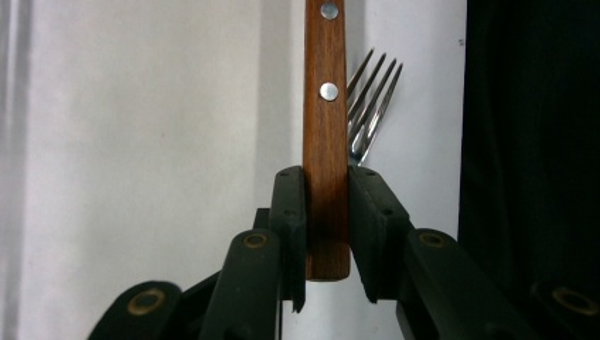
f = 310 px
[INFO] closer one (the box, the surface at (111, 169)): not in this picture
